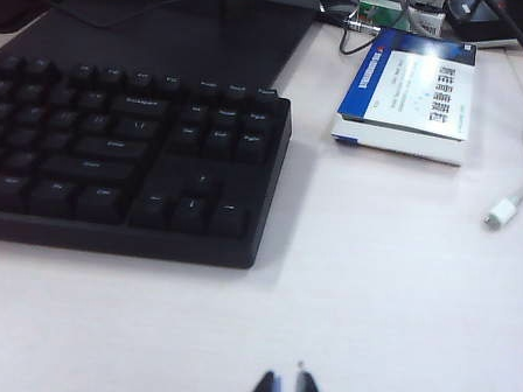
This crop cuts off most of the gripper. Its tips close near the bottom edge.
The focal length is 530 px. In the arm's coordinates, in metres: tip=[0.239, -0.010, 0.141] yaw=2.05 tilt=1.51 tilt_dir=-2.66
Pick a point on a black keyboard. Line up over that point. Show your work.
Black keyboard: at (110, 155)
Where the gripper would land: below the image
Offset right in the image ≈ -0.116 m
Offset up in the image ≈ 0.194 m
Image right, in the arm's axes = (cos(yaw), sin(yaw)) = (cos(2.05), sin(2.05)) = (-0.461, 0.887)
Image up, in the arm's axes = (-sin(yaw), cos(yaw)) = (-0.887, -0.461)
Move = offset right × image right + offset up × image up = -0.116 × (-0.461, 0.887) + 0.194 × (-0.887, -0.461) = (-0.119, -0.192) m
Target = tip + move = (0.239, -0.010) + (-0.119, -0.192) = (0.120, -0.202) m
Distance to move = √((-0.119)² + (-0.192)²) = 0.226 m
Lined up before the move (within 0.02 m)? 0.226 ≥ 0.02, so no
